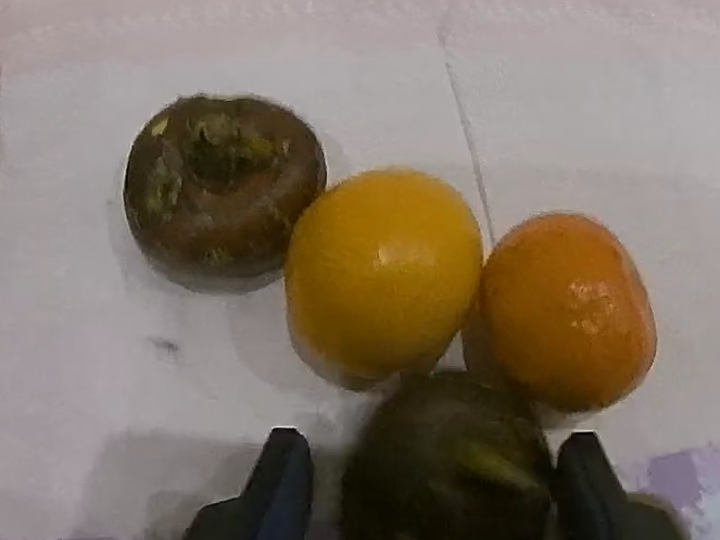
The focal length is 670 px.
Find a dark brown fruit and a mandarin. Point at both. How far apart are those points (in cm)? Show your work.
Dark brown fruit: at (445, 494), depth ≈ 10.3 cm
Mandarin: at (570, 310), depth ≈ 11.3 cm
Difference in the image plane ≈ 3.6 cm
Depth difference = 11.3 - 10.3 = 1.0 cm
Distance = √(difference in the image plane² + depth difference²) = √(3.6² + 1.0²) = 3.7 cm
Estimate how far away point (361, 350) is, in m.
0.116
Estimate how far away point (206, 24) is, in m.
0.159
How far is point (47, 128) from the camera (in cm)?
14.2
